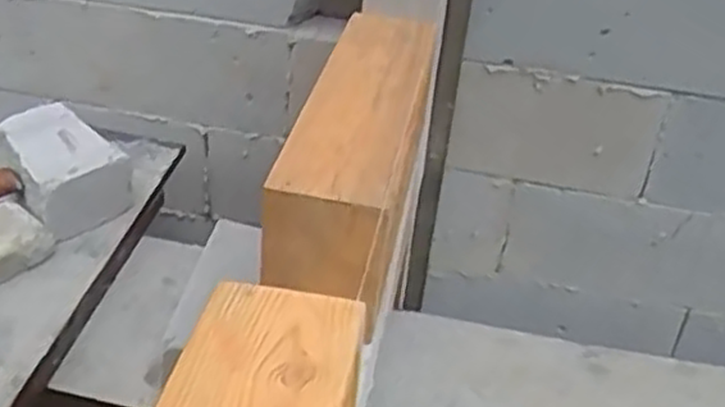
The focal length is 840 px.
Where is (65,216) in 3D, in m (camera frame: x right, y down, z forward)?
(-0.414, 0.019, 1.168)

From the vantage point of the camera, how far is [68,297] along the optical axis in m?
1.102

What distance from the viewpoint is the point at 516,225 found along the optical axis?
4.978 ft

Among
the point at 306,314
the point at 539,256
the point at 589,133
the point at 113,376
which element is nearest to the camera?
the point at 306,314

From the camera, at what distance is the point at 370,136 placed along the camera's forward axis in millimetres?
814

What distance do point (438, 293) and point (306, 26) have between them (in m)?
0.552

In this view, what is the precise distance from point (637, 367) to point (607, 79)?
449 mm

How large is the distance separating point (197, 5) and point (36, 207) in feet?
1.478

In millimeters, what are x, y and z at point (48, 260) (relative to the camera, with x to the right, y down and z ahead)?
(-427, 77, 1137)

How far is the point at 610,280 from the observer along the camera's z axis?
1525mm

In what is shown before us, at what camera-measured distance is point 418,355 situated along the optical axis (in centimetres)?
120.2

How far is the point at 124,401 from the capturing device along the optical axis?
105.0 cm

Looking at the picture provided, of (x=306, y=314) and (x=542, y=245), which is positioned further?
(x=542, y=245)

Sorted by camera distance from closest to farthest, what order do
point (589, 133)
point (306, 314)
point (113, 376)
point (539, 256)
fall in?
1. point (306, 314)
2. point (113, 376)
3. point (589, 133)
4. point (539, 256)

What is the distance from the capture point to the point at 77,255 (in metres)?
1.153

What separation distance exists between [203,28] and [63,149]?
342mm

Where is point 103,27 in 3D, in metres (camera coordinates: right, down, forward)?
(-0.451, -0.306, 1.448)

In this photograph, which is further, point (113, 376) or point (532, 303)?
point (532, 303)

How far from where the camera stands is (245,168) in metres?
1.513

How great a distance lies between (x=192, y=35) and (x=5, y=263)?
1.714 ft

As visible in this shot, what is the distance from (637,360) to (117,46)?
1.000 metres

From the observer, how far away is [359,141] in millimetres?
809
